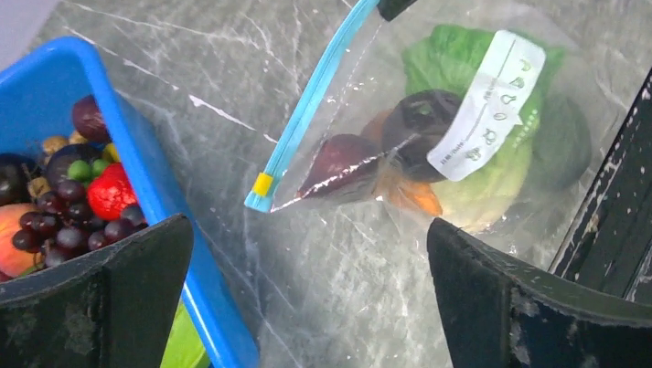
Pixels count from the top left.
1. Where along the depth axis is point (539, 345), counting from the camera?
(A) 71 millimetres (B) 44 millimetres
A
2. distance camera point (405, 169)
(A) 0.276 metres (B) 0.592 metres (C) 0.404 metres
A
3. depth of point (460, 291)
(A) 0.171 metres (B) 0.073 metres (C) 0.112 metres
C
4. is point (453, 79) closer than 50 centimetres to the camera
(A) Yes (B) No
A
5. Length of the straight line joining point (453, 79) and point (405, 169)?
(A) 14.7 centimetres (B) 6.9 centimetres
B
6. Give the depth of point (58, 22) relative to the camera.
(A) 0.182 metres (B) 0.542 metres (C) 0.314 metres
B
